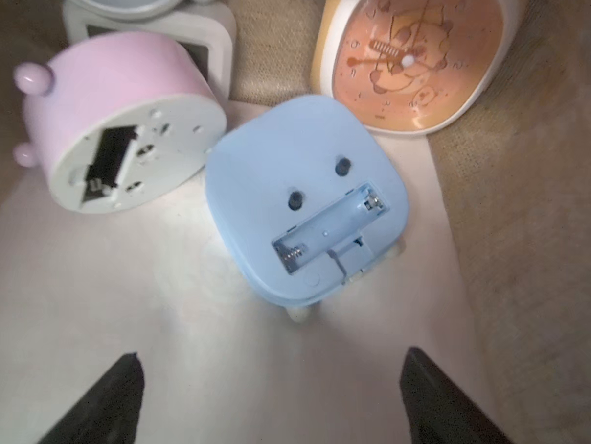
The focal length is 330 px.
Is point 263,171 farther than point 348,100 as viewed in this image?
No

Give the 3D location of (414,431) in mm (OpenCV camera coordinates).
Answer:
(31, 52, 97)

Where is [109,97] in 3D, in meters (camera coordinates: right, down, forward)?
(-0.070, -0.044, 0.114)

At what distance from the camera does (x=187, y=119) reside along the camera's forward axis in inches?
5.39

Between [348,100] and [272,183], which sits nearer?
[272,183]

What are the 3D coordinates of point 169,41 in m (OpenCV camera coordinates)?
(-0.055, -0.073, 0.134)

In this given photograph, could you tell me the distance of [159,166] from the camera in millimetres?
148

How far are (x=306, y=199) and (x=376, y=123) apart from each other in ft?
0.269

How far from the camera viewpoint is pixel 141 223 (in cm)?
16.5

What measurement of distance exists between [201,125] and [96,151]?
0.045 m

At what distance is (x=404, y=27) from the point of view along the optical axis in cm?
16.7

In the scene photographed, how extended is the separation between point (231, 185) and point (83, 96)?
6.9cm

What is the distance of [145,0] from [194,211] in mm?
96

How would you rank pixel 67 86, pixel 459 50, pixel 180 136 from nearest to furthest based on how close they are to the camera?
pixel 67 86 < pixel 180 136 < pixel 459 50

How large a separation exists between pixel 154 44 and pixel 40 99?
0.049 meters

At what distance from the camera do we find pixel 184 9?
149mm

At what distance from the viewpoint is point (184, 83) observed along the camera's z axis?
12.9cm

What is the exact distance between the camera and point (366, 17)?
16.3cm

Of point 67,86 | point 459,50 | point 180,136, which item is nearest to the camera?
point 67,86

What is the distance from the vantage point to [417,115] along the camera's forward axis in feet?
0.670

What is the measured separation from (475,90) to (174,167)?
0.165 metres

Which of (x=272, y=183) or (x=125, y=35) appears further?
(x=272, y=183)

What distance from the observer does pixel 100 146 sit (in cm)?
12.1
